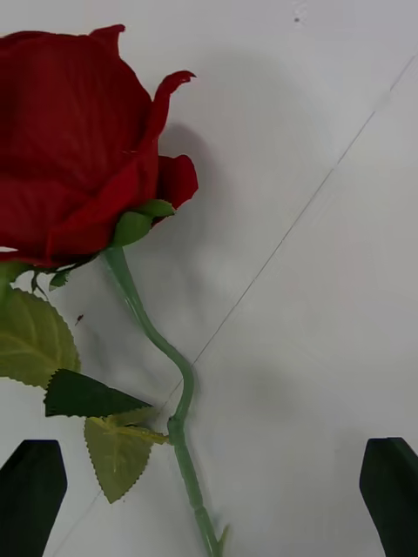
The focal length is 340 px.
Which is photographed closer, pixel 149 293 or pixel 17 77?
pixel 17 77

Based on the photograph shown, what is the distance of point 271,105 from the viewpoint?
13.2 cm

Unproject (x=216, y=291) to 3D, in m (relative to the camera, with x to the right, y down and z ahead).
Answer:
(0.005, 0.005, 0.145)

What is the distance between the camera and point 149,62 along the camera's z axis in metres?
0.142

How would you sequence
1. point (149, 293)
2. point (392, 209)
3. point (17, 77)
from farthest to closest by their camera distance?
point (149, 293)
point (392, 209)
point (17, 77)

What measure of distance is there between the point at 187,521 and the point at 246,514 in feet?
0.096

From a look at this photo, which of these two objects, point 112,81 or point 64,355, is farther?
point 64,355

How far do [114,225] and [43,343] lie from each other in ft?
0.225

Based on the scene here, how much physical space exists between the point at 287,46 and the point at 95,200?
100 millimetres

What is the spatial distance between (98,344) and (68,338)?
2.7 centimetres

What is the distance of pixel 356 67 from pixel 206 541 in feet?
0.685

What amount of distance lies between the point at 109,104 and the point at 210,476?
0.152 metres

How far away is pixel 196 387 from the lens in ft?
0.496

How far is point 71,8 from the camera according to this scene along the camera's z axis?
148mm

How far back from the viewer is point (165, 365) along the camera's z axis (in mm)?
154

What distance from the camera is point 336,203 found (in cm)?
13.0

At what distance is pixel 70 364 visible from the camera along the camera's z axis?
13.8 cm

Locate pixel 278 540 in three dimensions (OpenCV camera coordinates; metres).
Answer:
(0.032, 0.115, 0.149)

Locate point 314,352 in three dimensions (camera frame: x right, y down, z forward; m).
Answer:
(0.044, 0.029, 0.137)

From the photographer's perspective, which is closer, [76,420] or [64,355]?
[64,355]

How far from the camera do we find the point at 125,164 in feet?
0.289

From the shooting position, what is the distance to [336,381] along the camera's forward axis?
0.447ft

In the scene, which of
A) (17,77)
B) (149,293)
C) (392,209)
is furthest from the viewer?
(149,293)
